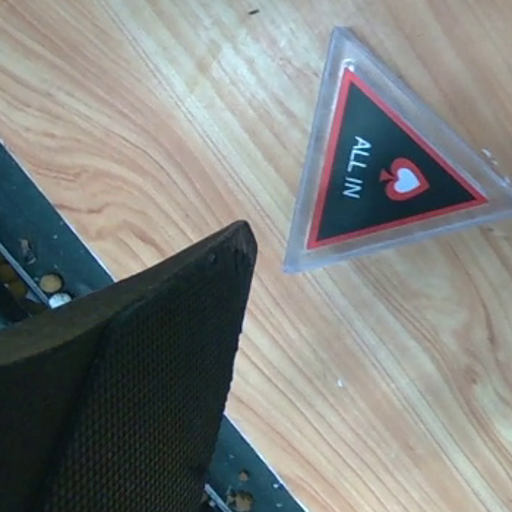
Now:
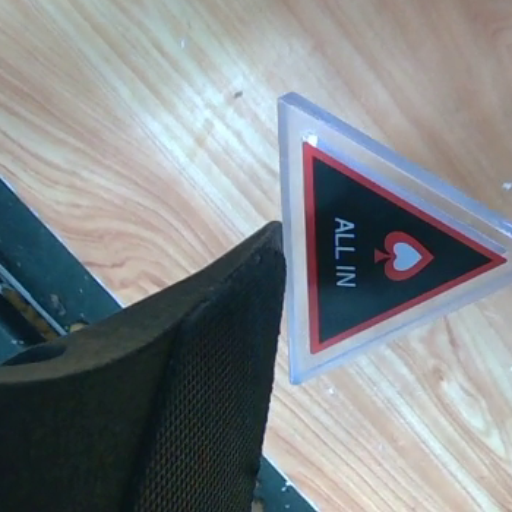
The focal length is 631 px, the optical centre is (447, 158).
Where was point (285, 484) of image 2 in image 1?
[277, 482]
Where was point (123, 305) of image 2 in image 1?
[99, 258]
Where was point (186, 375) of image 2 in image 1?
on the gripper
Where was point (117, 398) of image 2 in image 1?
on the gripper
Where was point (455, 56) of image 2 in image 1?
out of view
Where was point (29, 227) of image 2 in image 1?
out of view
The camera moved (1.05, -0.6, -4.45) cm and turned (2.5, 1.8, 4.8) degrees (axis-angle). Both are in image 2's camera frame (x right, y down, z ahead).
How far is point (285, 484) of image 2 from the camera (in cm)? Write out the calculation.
Match in image 1: (277, 482)
Lens distortion: small
With the camera's turn undone = (277, 482) rotated by (-2.5, -1.8, -4.8) degrees = (281, 535)
Parallax in y = 535 - 484 = 51 px
Pixels from centre = 535 - 158 = 377 px
Depth = (focal length * move down - pixels from centre * move ahead) / parallax = (631 * (-0.6) - 377 * (-4.45)) / 51 = (-378.6 - (-1677.65)) / 51 = 1299.05 / 51 = 25.5 cm
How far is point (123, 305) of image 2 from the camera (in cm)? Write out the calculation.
Match in image 1: (99, 258)
Lens distortion: small
With the camera's turn undone = (99, 258) rotated by (-2.5, -1.8, -4.8) degrees = (80, 319)
Parallax in x = 80 - 123 = -43 px
Pixels from centre = 80 - 447 = -367 px
Depth = (focal length * move right - pixels from centre * move ahead) / parallax = (631 * 1.05 - (-367) * (-4.45)) / (-43) = (662.55 - 1633.15) / (-43) = -970.6 / (-43) = 22.6 cm
